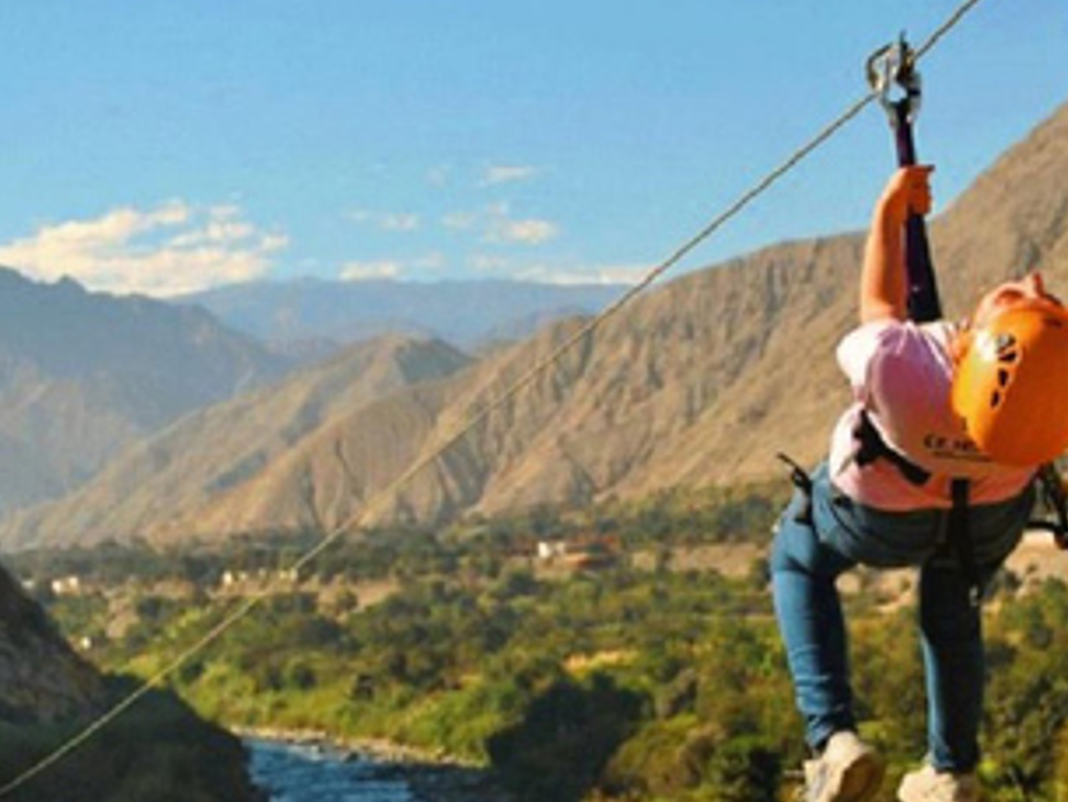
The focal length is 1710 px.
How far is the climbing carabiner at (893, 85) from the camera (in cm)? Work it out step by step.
Endpoints: (893, 39), (912, 123)
Real span ≈ 23.5 cm
Span in pixels = √((912 − 893)² + (123 − 39)²) = 86 px
Distance from the camera = focal length × real span / span in pixels = 1710 × 23.5 / 86 = 467.3 cm
